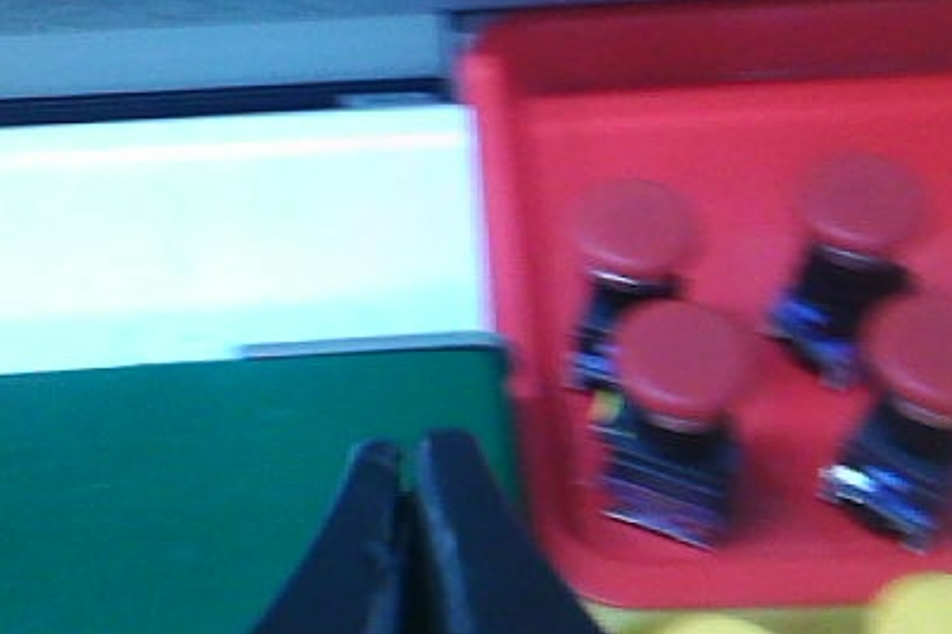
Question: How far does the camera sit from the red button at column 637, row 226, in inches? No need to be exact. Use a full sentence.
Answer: The depth of the red button at column 637, row 226 is 14 inches.

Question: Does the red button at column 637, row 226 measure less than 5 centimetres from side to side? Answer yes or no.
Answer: Yes.

